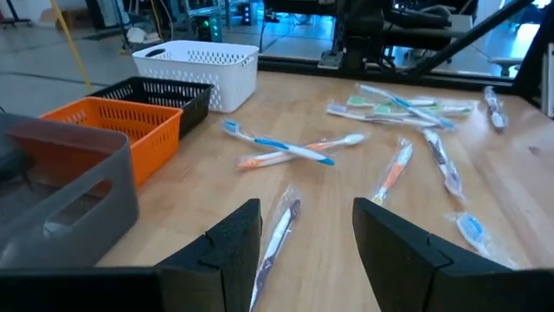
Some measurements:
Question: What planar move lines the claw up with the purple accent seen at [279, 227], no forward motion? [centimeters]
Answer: 1.1 centimetres to the left, 9.6 centimetres down

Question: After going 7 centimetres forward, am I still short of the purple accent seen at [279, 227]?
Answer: yes

